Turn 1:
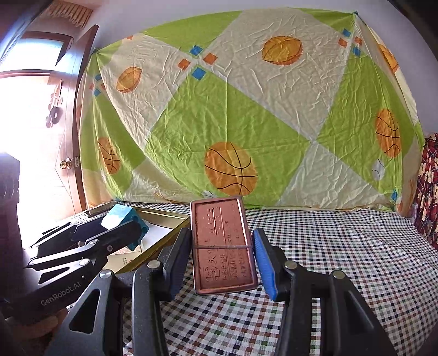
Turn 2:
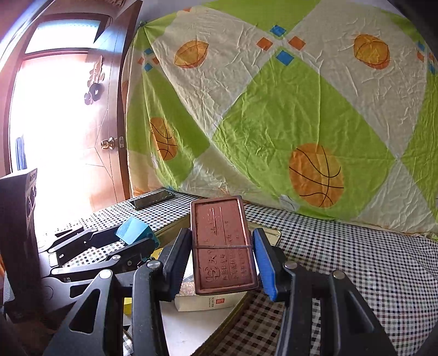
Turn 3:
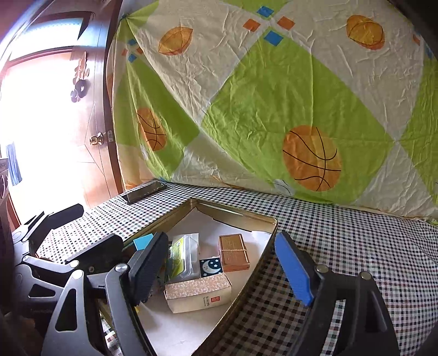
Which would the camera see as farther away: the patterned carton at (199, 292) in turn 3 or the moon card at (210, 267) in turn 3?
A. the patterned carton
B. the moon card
B
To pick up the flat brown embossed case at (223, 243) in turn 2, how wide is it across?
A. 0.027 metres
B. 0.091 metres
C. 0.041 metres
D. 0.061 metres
C
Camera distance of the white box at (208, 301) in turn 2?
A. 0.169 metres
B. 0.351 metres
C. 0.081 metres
A
